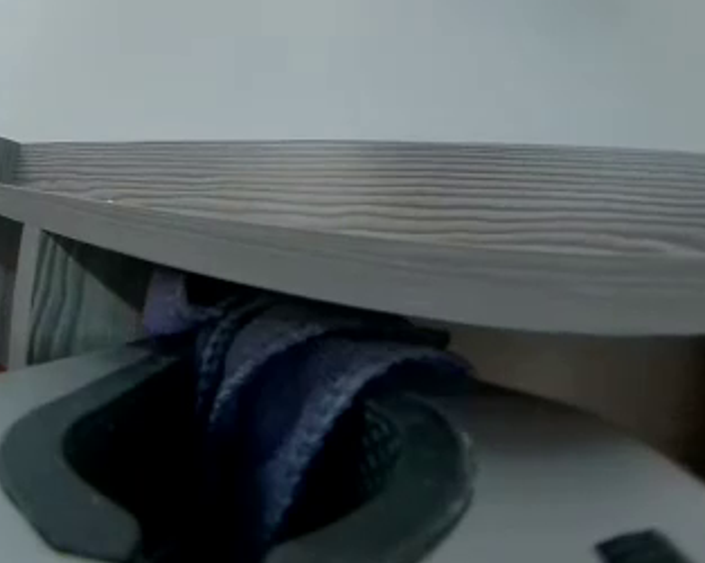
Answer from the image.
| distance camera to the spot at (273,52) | 19.4 cm |
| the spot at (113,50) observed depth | 22.1 cm |
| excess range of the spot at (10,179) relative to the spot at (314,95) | 4.4 cm |
